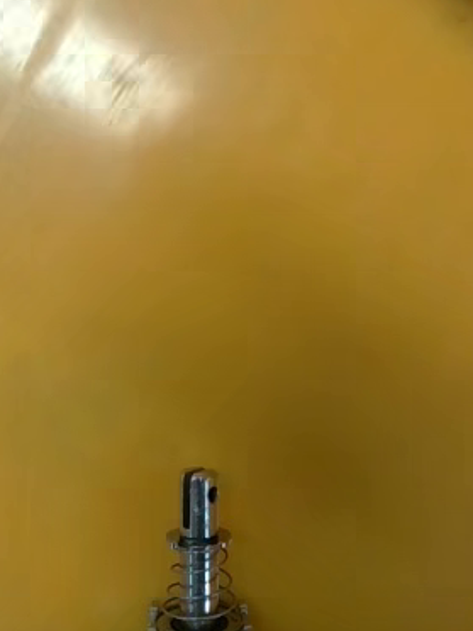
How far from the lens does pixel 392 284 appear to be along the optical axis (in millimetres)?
102

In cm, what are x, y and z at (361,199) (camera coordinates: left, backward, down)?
(-1.8, -10.0, -1.7)

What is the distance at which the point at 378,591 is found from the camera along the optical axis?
0.106m

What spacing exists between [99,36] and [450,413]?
7.6 cm

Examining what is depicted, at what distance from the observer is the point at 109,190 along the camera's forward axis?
0.316 ft

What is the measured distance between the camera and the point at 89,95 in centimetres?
9.5

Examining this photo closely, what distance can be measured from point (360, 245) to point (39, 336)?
4.9cm

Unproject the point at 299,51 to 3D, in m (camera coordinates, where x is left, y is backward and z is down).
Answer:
(-0.009, -0.098, -0.037)

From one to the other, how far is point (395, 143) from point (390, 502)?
0.180 ft

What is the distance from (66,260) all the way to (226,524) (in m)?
0.047

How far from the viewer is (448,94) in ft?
0.329

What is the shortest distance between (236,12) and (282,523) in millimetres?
76

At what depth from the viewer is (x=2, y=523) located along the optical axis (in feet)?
0.322

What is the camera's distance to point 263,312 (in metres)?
0.100

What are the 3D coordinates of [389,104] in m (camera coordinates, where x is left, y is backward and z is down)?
(-0.022, -0.100, -0.030)

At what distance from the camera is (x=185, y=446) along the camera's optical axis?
100 millimetres

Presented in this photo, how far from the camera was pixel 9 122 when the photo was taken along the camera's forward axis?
0.308 feet
